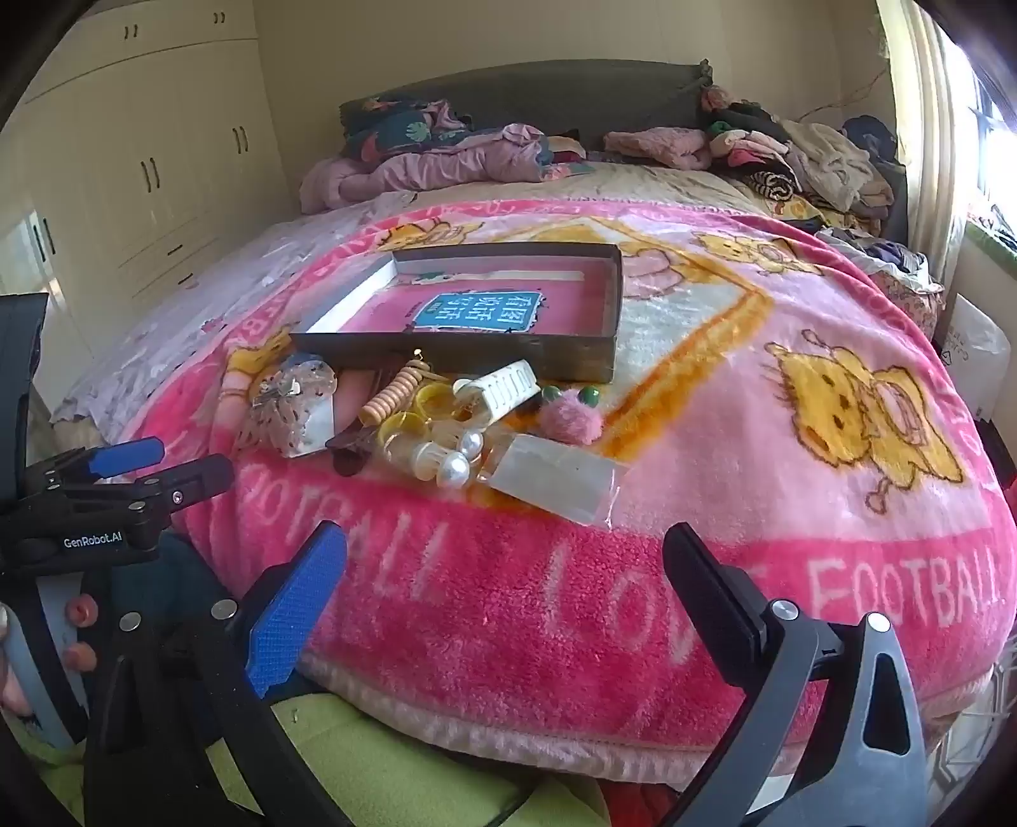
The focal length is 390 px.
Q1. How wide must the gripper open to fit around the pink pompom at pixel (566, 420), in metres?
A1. 0.04 metres.

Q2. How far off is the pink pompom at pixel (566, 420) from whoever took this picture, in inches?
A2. 9 inches.

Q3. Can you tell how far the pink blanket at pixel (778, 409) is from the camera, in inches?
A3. 9 inches.

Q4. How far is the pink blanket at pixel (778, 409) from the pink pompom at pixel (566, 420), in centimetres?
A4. 17 centimetres.

